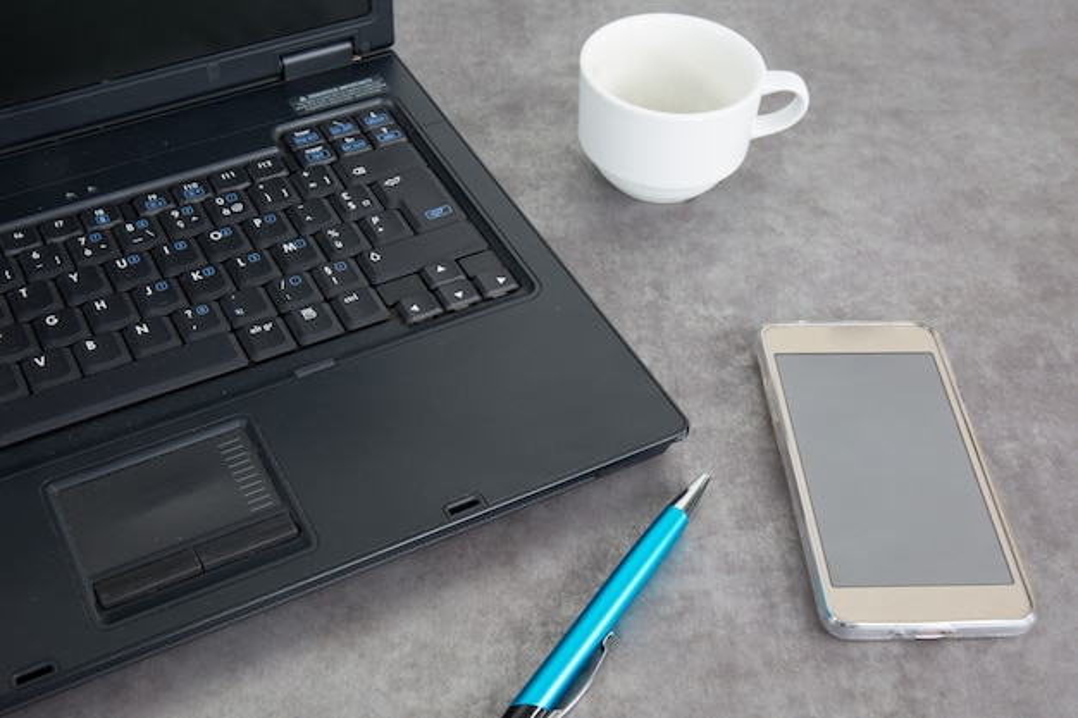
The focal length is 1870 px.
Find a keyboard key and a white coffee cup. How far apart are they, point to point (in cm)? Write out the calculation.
Keyboard key: pixel (421, 252), depth ~ 74.7 cm
White coffee cup: pixel (675, 104), depth ~ 84.2 cm
Gap across the image ~ 13.0 cm
Depth gap = 84.2 - 74.7 = 9.5 cm
Distance = sqrt(gap across the image**2 + depth gap**2) = sqrt(13.0**2 + 9.5**2) = 16.1 cm
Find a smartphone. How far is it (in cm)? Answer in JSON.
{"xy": [889, 484], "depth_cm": 70.1}
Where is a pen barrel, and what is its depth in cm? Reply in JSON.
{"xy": [601, 613], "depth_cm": 65.8}
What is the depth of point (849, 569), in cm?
67.4
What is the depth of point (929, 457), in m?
0.713
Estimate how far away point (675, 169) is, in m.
0.792
